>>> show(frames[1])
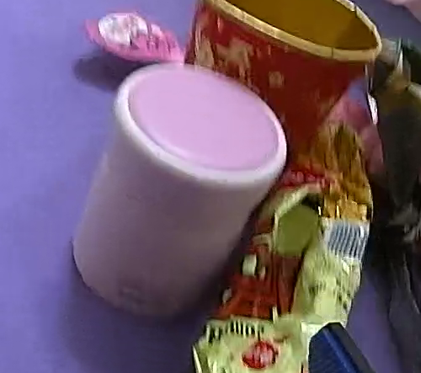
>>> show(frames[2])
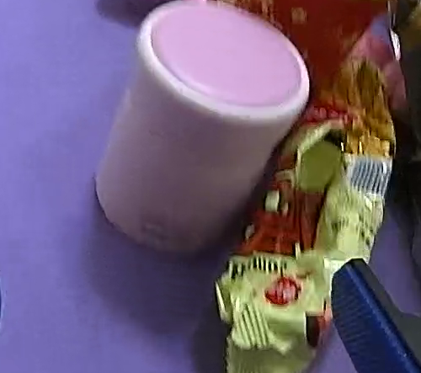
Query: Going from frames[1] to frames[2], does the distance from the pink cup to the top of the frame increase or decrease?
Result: decrease
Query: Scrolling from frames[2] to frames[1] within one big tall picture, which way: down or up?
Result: up
